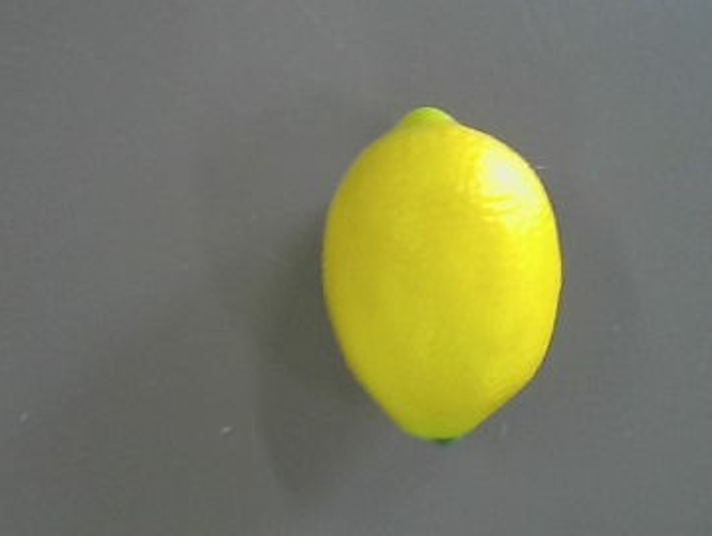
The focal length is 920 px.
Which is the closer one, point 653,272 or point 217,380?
point 217,380

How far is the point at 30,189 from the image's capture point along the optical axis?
260 millimetres

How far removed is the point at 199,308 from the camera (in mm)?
270

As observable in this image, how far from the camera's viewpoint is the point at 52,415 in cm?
26.3

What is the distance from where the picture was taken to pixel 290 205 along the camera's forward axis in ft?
0.897

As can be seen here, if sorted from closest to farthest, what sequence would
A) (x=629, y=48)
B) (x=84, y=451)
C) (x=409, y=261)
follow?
1. (x=409, y=261)
2. (x=84, y=451)
3. (x=629, y=48)

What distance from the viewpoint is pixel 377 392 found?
0.232m

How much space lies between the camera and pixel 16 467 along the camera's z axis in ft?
0.858

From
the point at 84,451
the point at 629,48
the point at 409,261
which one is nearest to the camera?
the point at 409,261

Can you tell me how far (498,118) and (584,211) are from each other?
4.0 centimetres

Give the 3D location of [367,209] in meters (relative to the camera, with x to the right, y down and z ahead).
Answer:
(0.003, -0.014, 0.225)

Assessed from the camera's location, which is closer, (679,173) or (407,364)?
(407,364)

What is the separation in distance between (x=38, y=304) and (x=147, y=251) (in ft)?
0.110

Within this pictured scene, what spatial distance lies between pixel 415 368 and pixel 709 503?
0.136 m

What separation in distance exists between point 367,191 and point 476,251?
0.031 m

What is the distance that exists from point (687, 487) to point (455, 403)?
0.115 metres

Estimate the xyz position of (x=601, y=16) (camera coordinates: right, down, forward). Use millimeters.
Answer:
(78, -80, 289)

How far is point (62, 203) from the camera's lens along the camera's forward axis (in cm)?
26.1

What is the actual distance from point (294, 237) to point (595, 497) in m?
0.125

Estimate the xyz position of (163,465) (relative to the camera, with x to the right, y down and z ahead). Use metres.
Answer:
(-0.055, 0.057, 0.269)

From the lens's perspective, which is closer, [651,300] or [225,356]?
[225,356]

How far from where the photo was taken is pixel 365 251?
0.734 ft

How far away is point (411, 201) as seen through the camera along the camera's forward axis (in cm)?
22.0
